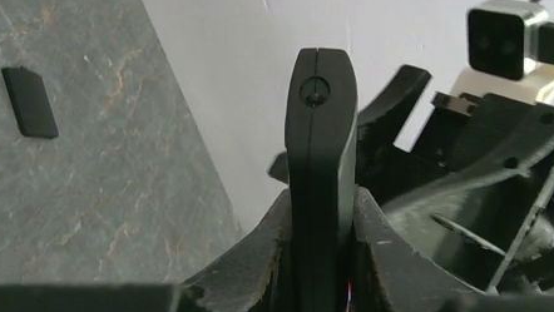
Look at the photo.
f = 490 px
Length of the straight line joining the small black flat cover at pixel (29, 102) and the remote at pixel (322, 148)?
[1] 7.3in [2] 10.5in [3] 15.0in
3
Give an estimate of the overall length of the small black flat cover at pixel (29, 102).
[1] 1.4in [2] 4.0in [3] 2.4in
3
